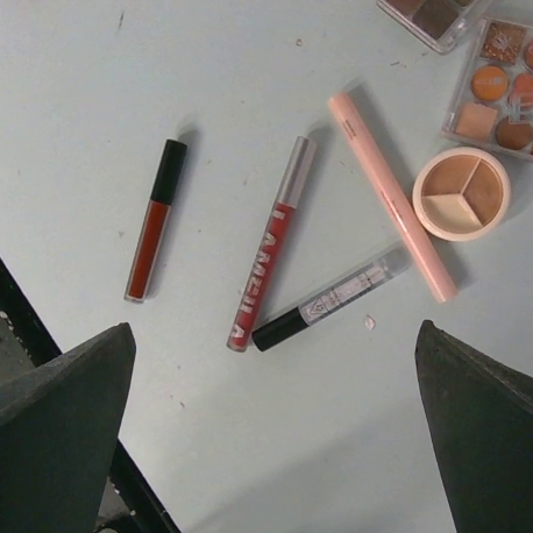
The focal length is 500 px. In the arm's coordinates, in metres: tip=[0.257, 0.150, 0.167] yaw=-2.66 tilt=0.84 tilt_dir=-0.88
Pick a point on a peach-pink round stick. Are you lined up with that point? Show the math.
Peach-pink round stick: pixel (377, 171)
Where the gripper would land if it went straight down: (330, 288)
Error right in the picture ≈ 0.026 m
Error up in the picture ≈ 0.065 m
Picture right, in the arm's axes = (cos(yaw), sin(yaw)) = (cos(-2.66), sin(-2.66)) = (-0.886, -0.463)
Picture up, in the arm's axes = (-sin(yaw), cos(yaw)) = (0.463, -0.886)
Move = error right × picture right + error up × picture up = 0.026 × (-0.886, -0.463) + 0.065 × (0.463, -0.886) = (0.007, -0.070) m
Target = tip + move = (0.257, 0.150) + (0.007, -0.070) = (0.264, 0.080) m
Length of the move = √(0.007² + (-0.070)²) = 0.070 m
Lined up (within 0.02 m)? 0.070 ≥ 0.02, so no
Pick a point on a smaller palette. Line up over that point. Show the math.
Smaller palette: pixel (532, 84)
Where the gripper would land if it went straight down: (330, 288)
Error right in the picture ≈ 0.106 m
Error up in the picture ≈ 0.109 m
Picture right, in the arm's axes = (cos(yaw), sin(yaw)) = (cos(-2.66), sin(-2.66)) = (-0.886, -0.463)
Picture up, in the arm's axes = (-sin(yaw), cos(yaw)) = (0.463, -0.886)
Move = error right × picture right + error up × picture up = 0.106 × (-0.886, -0.463) + 0.109 × (0.463, -0.886) = (-0.043, -0.146) m
Target = tip + move = (0.257, 0.150) + (-0.043, -0.146) = (0.214, 0.004) m
Length of the move = √((-0.043)² + (-0.146)²) = 0.152 m
Lined up before moving (within 0.02 m)? 0.152 ≥ 0.02, so no
